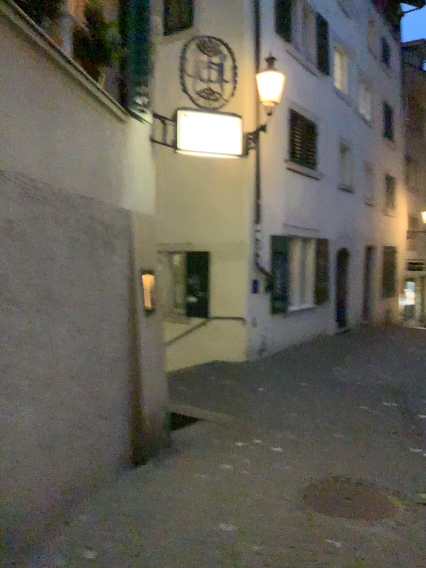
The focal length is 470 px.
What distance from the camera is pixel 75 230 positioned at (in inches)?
117

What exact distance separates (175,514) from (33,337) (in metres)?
1.54

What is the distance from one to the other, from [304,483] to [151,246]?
2525mm

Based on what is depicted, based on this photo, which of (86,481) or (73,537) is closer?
(73,537)

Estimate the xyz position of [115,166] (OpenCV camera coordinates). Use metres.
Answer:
(-0.73, -0.84, 3.58)

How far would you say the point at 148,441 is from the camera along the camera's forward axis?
170 inches

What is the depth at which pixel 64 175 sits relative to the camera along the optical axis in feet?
9.15

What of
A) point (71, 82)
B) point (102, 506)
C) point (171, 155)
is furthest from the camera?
point (171, 155)

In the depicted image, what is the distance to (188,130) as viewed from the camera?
4.84 m

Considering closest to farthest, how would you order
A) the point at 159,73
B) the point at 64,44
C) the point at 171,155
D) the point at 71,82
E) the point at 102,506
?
1. the point at 64,44
2. the point at 71,82
3. the point at 102,506
4. the point at 159,73
5. the point at 171,155

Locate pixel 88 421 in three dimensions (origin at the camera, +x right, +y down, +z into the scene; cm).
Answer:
(-82, 96, 316)

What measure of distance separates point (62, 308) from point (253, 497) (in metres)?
1.95

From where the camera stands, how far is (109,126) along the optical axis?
3479 mm

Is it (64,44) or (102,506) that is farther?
(102,506)

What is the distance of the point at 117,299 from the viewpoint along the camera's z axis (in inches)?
147

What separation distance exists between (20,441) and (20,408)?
0.53 feet

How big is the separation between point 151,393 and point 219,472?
0.91 meters

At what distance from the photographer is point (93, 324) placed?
10.7 ft

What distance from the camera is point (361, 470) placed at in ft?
13.9

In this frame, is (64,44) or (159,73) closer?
(64,44)

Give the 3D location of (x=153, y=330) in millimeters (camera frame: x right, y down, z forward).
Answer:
(-547, 490, 4398)

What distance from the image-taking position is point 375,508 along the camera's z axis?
3352 millimetres

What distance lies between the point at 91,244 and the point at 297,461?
2793 mm
